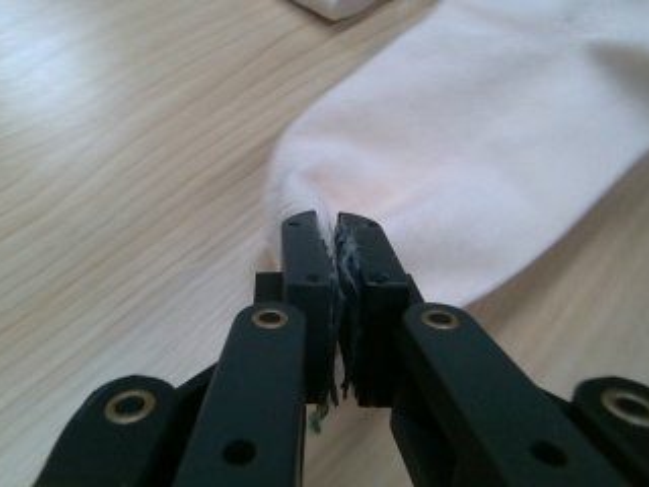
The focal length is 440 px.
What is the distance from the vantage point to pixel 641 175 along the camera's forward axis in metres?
0.192

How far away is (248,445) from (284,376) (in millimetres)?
12

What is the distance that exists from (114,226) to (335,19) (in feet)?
0.460

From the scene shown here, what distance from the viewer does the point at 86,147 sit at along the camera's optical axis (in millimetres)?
154

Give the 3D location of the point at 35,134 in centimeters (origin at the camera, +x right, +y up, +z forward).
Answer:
(-10.8, 4.1, 15.3)

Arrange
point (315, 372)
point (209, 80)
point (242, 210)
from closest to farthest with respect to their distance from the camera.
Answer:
point (315, 372), point (242, 210), point (209, 80)

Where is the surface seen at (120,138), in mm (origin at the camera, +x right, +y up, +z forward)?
(-77, 39, 158)

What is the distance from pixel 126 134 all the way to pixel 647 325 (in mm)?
193

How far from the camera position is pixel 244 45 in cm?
19.8

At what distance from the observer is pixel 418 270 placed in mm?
134

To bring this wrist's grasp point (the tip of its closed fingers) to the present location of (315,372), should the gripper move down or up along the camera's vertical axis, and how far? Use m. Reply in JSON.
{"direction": "down", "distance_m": 0.018}

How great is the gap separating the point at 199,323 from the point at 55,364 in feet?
0.133

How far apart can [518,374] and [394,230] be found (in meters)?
0.082

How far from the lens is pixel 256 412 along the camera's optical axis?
0.054 metres

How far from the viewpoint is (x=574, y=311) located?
0.498 feet

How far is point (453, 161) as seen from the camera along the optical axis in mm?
171

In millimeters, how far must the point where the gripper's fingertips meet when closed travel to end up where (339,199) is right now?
45

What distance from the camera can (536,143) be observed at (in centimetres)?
18.0

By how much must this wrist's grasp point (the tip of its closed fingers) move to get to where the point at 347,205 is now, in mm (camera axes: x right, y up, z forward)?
(8, 19, 38)

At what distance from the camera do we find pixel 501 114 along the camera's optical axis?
18.5cm

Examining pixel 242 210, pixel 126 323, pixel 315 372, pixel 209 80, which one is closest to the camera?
pixel 315 372

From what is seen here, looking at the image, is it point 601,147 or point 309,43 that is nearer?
point 601,147

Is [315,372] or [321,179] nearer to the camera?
[315,372]

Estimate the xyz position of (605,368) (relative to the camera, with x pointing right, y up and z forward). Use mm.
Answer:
(85, -38, 142)

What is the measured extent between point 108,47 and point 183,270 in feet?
0.387

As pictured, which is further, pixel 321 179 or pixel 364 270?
pixel 321 179

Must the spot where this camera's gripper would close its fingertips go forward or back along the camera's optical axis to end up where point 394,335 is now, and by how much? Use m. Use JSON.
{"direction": "back", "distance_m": 0.033}
